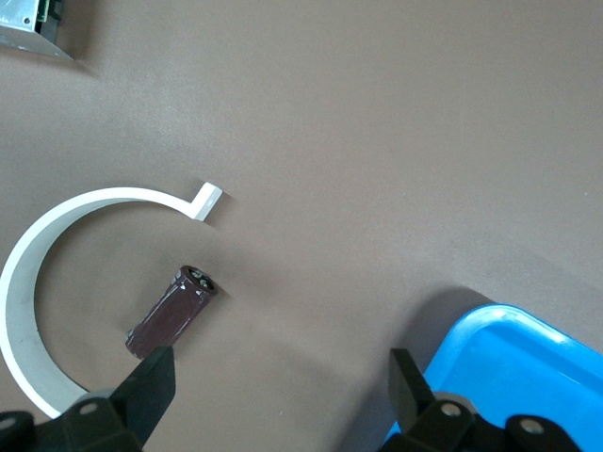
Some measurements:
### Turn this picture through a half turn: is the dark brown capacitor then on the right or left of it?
Right

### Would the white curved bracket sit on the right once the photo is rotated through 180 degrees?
Yes

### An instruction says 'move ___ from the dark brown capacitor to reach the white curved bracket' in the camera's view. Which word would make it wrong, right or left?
Right

